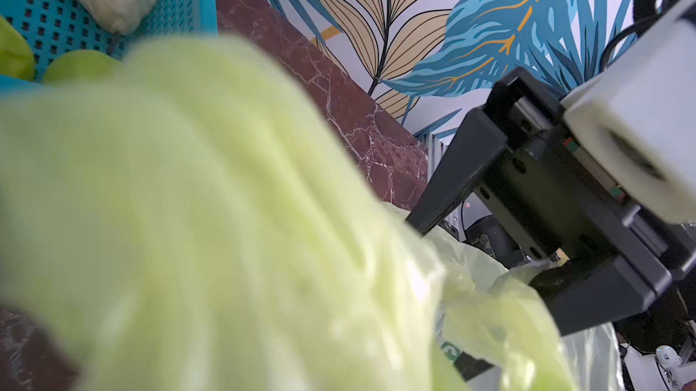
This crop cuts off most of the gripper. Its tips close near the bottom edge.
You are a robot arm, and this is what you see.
Relative to the gripper, where exactly is the teal basket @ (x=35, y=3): left/right, above/below, ahead/behind? A rough figure will do.

Left: 324 millimetres / up: 96 millimetres / forward: 274 millimetres

